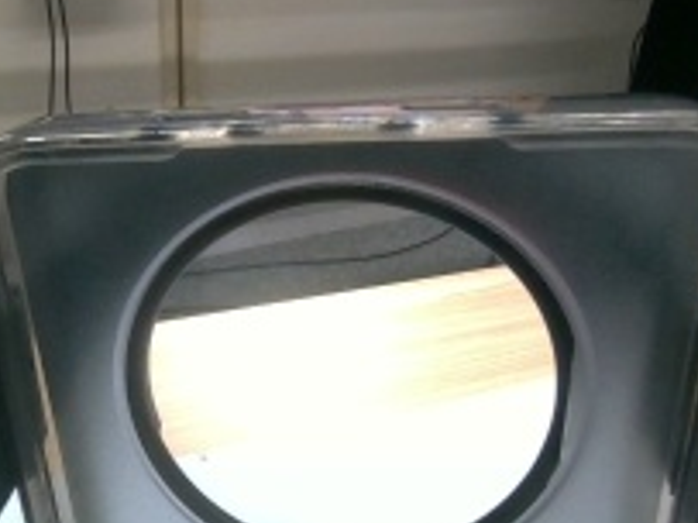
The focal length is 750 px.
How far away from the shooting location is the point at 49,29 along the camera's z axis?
1151mm

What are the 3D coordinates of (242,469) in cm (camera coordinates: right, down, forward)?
(-3.6, 7.0, 24.8)

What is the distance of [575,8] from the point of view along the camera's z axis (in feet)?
5.433

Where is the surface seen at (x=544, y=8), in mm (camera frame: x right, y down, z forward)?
(401, -527, 1618)

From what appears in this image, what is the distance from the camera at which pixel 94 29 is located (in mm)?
1187

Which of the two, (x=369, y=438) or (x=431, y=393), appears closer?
(x=369, y=438)

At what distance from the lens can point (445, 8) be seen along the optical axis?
1506 mm

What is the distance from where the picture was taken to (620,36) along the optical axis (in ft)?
5.762

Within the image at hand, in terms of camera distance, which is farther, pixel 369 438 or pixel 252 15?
pixel 252 15

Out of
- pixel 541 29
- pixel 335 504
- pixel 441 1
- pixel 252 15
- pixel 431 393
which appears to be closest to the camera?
pixel 335 504

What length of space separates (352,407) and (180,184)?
232 mm

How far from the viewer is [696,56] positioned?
1312mm

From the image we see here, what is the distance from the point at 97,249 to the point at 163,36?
127.7 centimetres

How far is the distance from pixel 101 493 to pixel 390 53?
149.0 cm

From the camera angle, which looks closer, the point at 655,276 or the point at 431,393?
the point at 655,276

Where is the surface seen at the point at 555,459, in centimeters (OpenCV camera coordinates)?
(2.2, 2.2, 8.4)

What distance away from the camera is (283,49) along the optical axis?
139.2cm

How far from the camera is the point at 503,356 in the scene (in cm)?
33.6

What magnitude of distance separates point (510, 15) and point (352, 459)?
58.44 inches

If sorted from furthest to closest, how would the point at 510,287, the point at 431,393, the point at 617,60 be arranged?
the point at 617,60, the point at 510,287, the point at 431,393

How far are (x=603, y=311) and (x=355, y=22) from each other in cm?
142.9

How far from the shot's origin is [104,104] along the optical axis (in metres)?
1.259

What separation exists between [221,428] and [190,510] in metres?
0.195
